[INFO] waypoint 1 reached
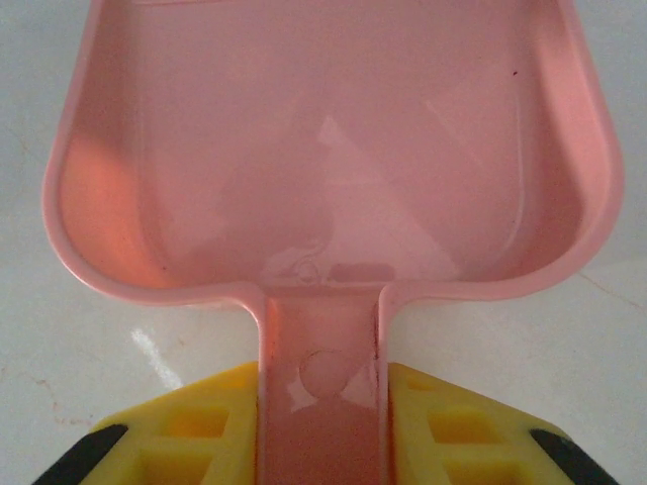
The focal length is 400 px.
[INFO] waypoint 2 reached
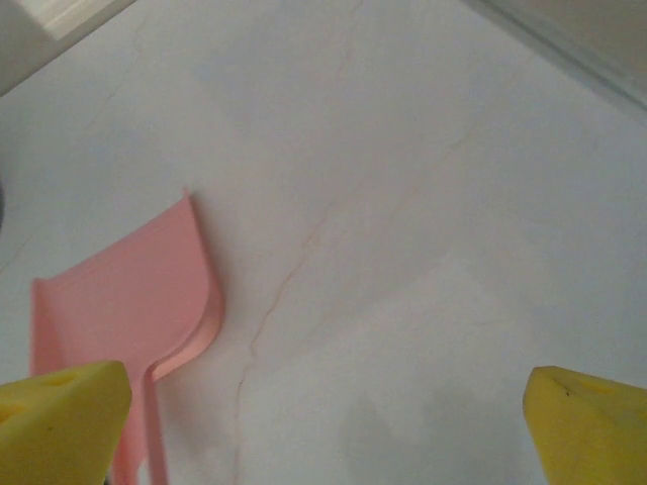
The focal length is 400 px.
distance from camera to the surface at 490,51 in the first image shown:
5 in
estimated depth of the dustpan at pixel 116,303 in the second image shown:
11 in
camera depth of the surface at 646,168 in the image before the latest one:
5 in
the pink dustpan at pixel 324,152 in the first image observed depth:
5 in
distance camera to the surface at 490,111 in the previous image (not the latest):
5 in
